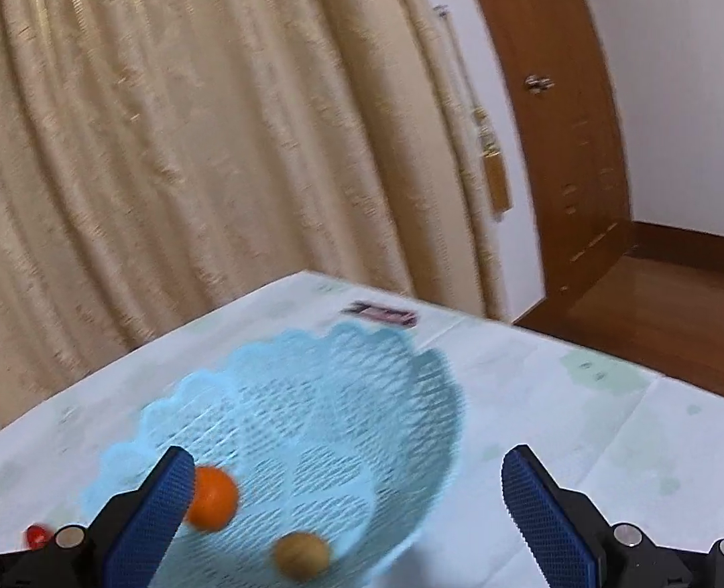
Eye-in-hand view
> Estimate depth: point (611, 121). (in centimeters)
approximately 168.2 cm
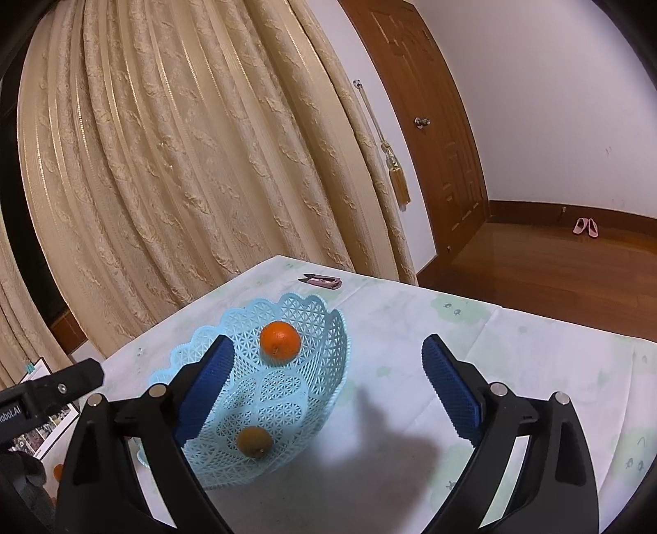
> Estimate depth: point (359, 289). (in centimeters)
approximately 32.4 cm
